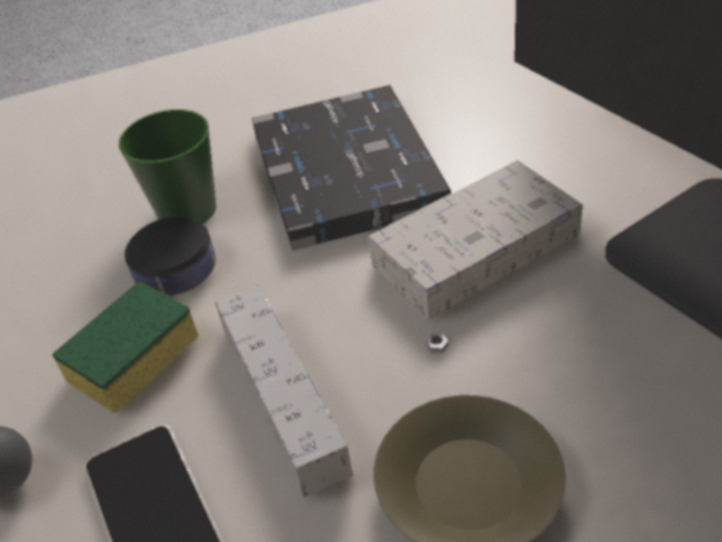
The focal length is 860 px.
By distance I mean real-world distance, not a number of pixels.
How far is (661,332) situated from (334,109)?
1.465 ft

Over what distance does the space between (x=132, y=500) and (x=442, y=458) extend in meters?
0.240

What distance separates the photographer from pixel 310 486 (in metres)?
0.642

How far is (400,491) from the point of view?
2.074ft

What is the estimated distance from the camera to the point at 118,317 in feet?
2.481

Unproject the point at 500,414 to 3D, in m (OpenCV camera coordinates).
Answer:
(0.108, 0.112, 0.668)

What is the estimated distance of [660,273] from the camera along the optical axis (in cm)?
76.9

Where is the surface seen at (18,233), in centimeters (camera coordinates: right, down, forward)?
(-37.1, -4.1, 92.1)

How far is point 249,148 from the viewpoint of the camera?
39.04 inches

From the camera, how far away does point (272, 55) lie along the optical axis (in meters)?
1.142

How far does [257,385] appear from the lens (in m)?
0.681

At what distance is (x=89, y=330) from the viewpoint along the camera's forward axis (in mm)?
748

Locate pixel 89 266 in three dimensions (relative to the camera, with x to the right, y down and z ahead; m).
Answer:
(-0.277, -0.004, 0.869)

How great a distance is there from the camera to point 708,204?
829mm

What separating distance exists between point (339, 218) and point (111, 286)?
0.236 meters

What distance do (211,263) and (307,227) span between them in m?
0.100

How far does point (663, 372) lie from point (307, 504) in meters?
0.307
